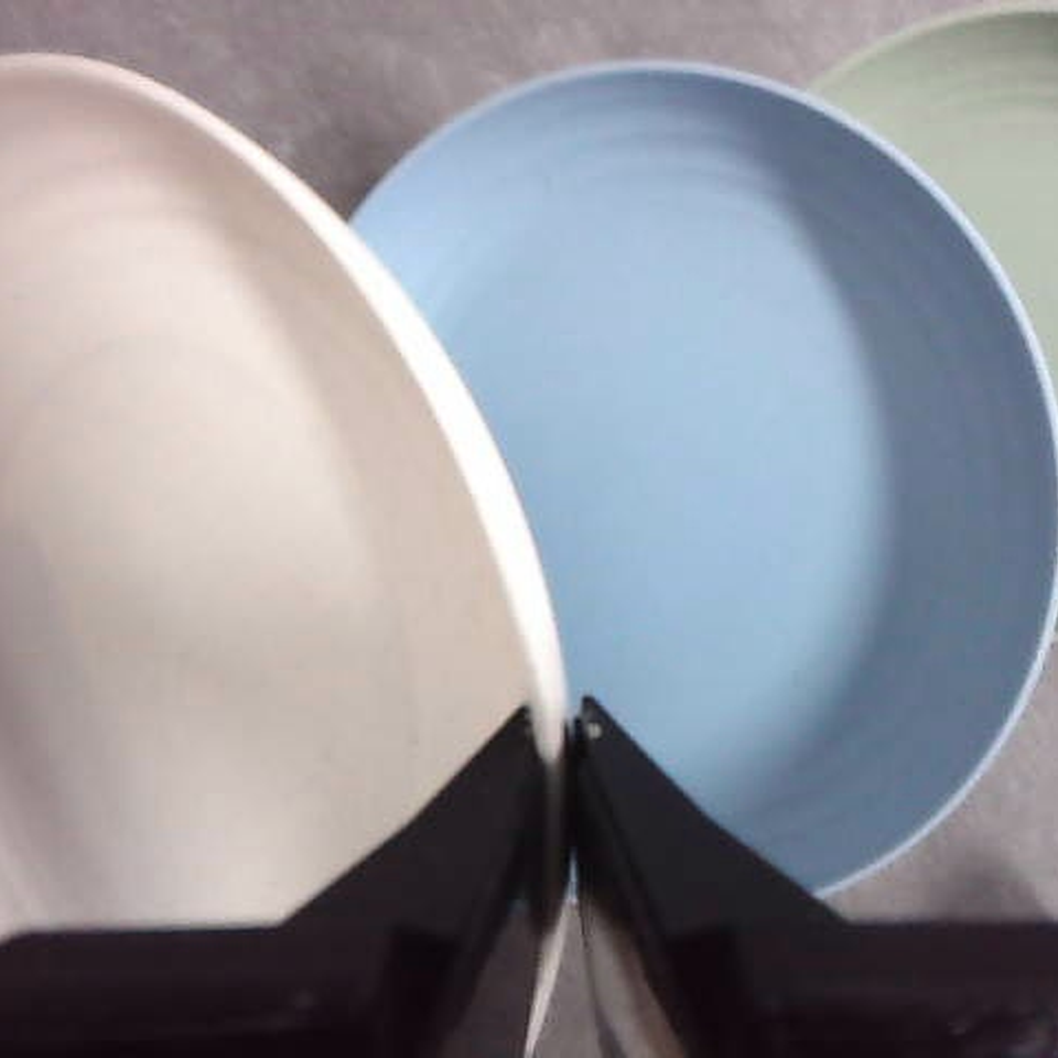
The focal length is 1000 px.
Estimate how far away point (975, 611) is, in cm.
21.1
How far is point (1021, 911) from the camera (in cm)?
37.4
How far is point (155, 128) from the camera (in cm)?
14.2
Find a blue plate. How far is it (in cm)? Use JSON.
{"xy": [754, 373], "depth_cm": 24.4}
